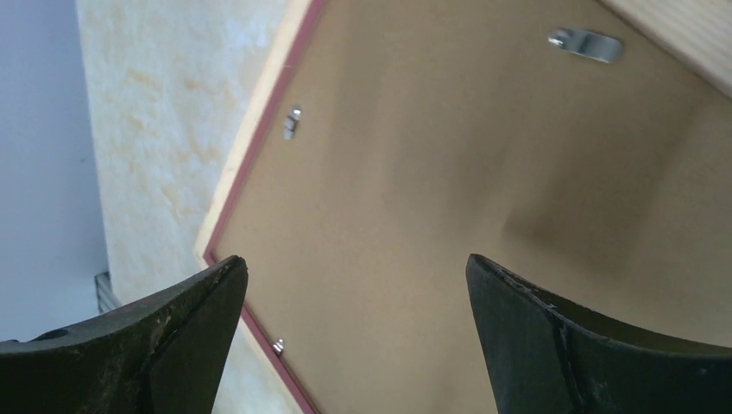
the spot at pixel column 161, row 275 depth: 44.8 cm
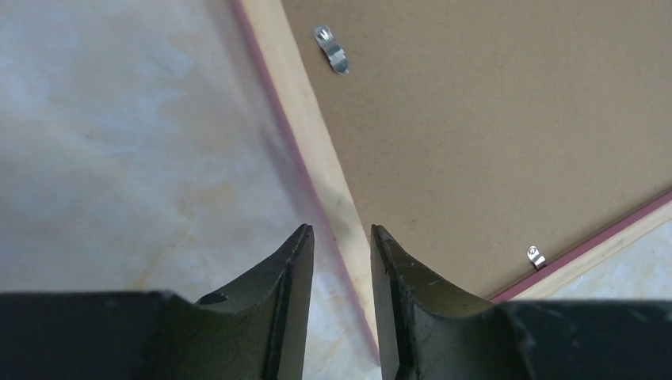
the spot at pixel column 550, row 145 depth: 21.2 cm
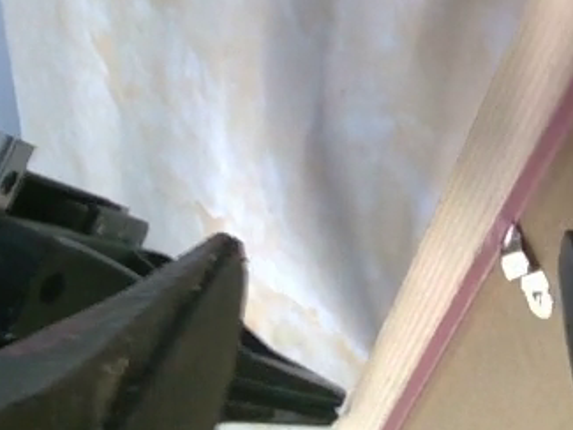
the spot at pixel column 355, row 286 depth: 25.7 cm
